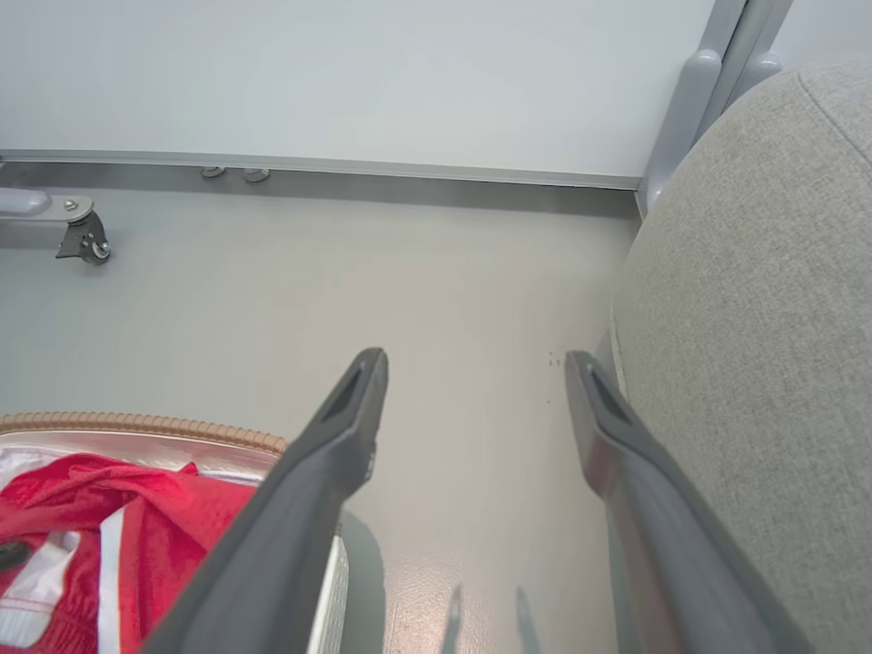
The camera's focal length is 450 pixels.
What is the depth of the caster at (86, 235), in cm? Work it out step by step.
Physical span ≈ 6.2 cm
Edge pixels: (82, 259), (90, 212)
Apparent span = sqrt((90 - 82)^2 + (259 - 212)^2) = 48 px
Depth = focal length * physical span / apparent span = 450 * 6.2 / 48 = 58.1 cm
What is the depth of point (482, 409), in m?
0.464
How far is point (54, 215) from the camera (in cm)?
54.4
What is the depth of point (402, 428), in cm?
45.1
